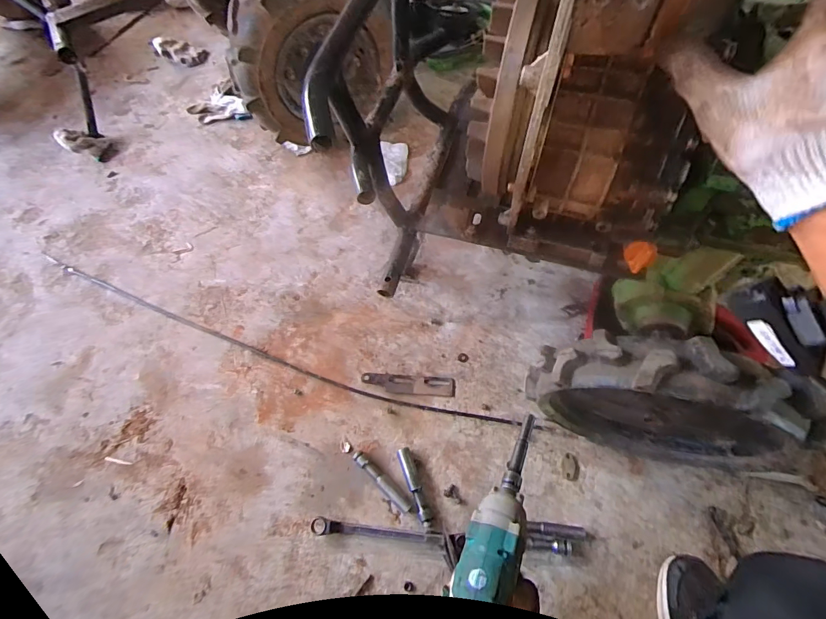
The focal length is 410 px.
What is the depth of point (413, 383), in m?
0.761
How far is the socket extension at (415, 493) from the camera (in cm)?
69.9
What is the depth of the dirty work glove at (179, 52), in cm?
100.9
